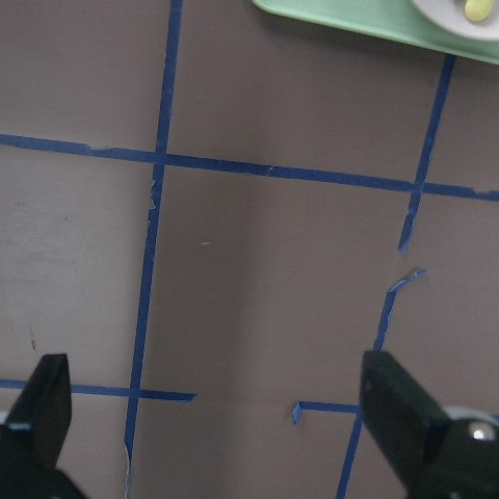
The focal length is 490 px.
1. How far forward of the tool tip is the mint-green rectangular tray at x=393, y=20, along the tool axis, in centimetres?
29.3 cm
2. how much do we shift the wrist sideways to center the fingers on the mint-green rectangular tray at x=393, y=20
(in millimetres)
162 mm right
